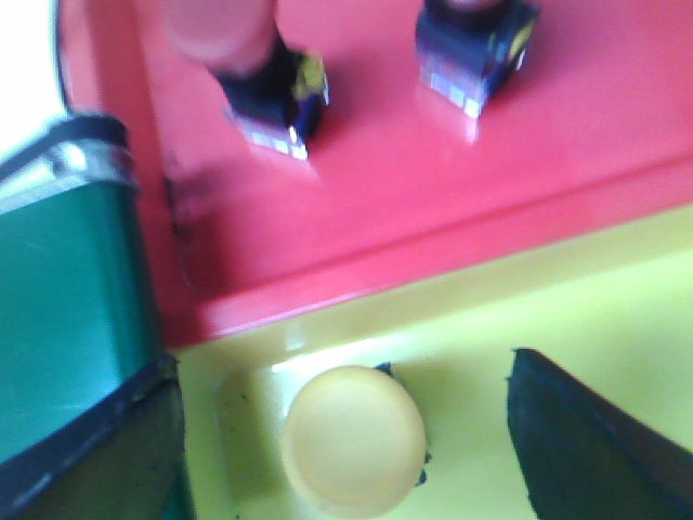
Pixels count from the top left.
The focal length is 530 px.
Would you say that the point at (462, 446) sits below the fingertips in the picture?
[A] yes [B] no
A
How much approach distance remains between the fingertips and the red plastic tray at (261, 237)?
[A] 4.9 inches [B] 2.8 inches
A
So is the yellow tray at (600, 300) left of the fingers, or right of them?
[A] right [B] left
A
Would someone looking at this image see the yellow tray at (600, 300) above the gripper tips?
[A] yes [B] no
A
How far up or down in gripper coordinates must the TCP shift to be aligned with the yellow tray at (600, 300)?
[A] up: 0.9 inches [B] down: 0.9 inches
B
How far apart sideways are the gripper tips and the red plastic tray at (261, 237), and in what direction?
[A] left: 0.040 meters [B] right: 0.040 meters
A
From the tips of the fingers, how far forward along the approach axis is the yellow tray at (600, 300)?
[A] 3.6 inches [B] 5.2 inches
A
